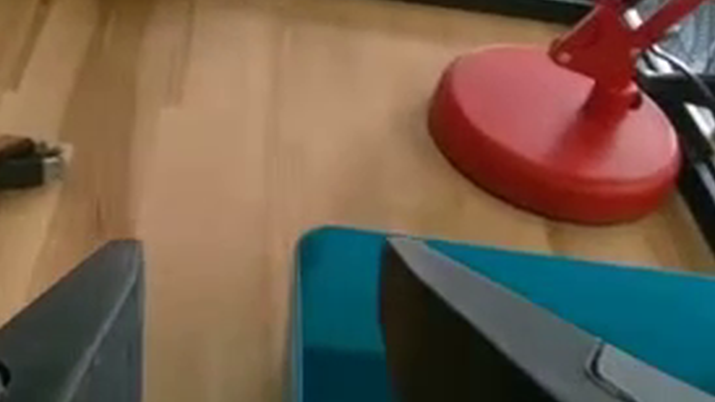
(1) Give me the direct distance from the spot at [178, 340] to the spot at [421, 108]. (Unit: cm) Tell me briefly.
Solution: roughly 25 cm
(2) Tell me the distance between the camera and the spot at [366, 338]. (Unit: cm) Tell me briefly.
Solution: Roughly 40 cm from the viewpoint.
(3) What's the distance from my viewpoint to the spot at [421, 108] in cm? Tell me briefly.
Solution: 56 cm or so.
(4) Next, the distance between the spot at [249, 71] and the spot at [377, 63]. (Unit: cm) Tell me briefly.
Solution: 9 cm or so.
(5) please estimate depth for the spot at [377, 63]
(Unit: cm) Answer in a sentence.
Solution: The spot at [377, 63] sits about 59 cm away.
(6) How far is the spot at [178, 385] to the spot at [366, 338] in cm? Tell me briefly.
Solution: Straight line: 9 cm.
